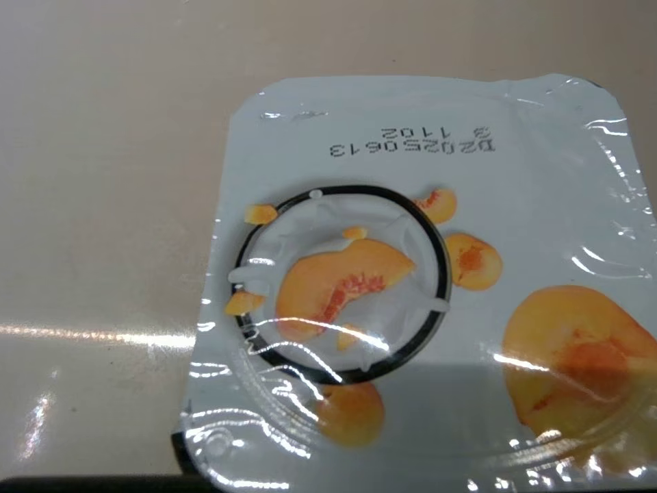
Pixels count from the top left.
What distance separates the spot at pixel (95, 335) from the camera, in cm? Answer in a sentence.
Measured from the camera, the spot at pixel (95, 335) is 12.3 centimetres away.

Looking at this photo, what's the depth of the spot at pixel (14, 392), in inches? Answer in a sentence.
Looking through the camera, the spot at pixel (14, 392) is about 4.6 inches away.

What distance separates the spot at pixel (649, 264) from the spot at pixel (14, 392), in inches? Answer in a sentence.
The distance from the spot at pixel (649, 264) to the spot at pixel (14, 392) is 6.5 inches.

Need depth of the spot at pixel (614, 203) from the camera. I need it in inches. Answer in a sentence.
The distance from the camera to the spot at pixel (614, 203) is 4.6 inches.

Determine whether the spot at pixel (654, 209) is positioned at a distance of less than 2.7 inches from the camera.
No.

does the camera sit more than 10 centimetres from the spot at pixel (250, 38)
Yes.

